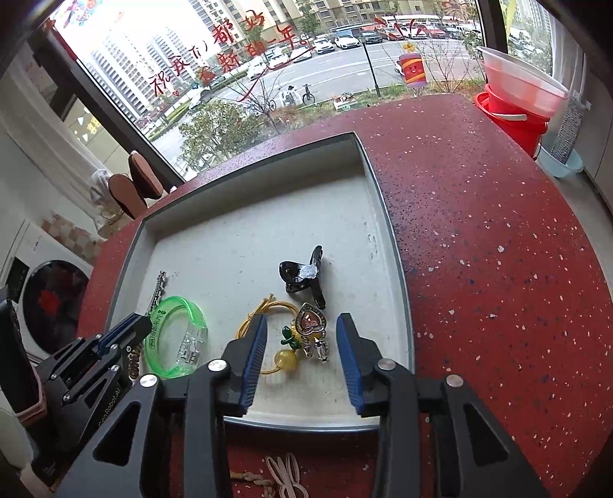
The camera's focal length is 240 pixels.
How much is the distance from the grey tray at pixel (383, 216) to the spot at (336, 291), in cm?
approximately 5.7 centimetres

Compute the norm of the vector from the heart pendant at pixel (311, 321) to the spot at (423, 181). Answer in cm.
approximately 14.6 centimetres

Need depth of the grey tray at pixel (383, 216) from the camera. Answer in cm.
approximately 13.7 centimetres

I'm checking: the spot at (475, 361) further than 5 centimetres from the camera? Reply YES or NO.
YES

